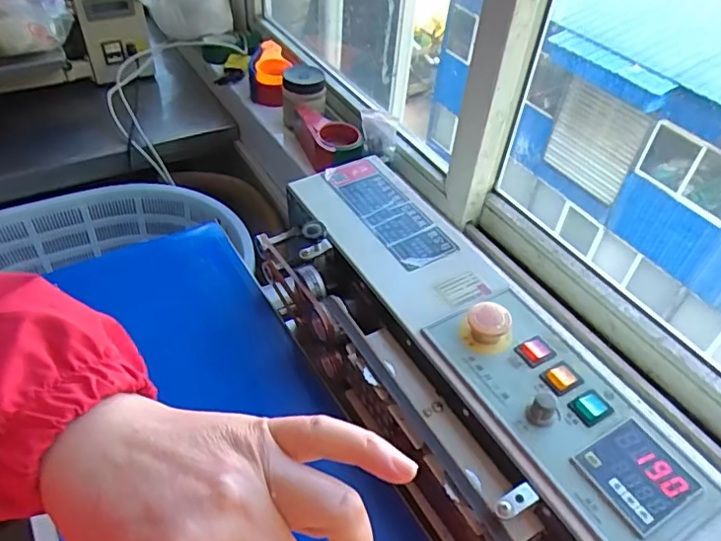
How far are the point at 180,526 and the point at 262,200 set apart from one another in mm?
1206

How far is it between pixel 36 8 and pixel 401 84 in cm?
127.1

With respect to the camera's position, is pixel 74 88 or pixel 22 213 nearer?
pixel 22 213

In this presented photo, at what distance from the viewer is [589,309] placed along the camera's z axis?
0.774 metres

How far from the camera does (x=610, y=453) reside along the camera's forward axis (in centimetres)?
44.9

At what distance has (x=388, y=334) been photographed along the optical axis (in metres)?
0.570

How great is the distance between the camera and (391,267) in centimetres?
59.9

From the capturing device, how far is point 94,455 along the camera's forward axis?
22.6cm

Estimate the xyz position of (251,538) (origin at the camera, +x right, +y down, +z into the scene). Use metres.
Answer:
(-0.039, 0.096, 0.201)

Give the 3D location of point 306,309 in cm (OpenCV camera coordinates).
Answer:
(-6.4, 4.6, 66.3)

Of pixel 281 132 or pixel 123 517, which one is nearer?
pixel 123 517

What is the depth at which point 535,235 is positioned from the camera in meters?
0.846

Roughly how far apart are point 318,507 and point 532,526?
0.999 ft

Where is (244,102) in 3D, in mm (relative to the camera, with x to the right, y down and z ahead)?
(-262, -379, 1262)

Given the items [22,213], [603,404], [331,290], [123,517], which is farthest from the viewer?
[22,213]

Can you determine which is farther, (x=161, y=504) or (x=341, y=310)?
(x=341, y=310)

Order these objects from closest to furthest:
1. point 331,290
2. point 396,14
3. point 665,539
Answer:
1. point 665,539
2. point 331,290
3. point 396,14

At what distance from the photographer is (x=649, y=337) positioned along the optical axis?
2.310ft

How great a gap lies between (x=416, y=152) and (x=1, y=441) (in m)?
0.802

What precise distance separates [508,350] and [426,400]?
0.089 metres

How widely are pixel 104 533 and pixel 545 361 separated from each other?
0.405 m

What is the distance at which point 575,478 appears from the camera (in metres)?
0.440

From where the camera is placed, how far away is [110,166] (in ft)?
4.028
